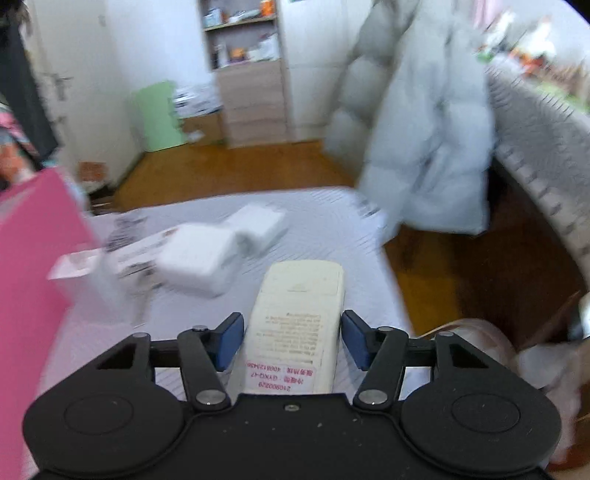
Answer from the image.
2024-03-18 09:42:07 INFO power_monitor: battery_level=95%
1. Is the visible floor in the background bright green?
No, the floor is brown.
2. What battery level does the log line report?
95%
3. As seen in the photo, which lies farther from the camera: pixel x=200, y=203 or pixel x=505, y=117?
pixel x=505, y=117
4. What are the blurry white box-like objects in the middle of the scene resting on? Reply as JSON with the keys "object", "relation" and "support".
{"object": "white box-like objects", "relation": "on", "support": "white cloth"}
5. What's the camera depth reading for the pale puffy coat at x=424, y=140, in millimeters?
488mm
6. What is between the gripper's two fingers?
A flat off-white object with rounded corners and printed text on it is between the fingers.
